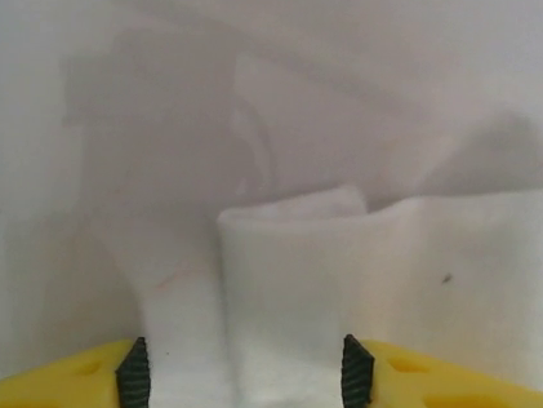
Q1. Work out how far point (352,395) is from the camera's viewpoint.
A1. I'd estimate 3.5 in.

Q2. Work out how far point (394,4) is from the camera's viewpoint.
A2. I'd estimate 3.7 in.

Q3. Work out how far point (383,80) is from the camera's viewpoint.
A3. I'd estimate 3.8 in.

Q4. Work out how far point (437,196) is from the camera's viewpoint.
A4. I'd estimate 4.1 in.

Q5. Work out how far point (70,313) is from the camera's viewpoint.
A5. I'd estimate 3.6 in.

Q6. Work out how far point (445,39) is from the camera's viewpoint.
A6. I'd estimate 3.9 in.

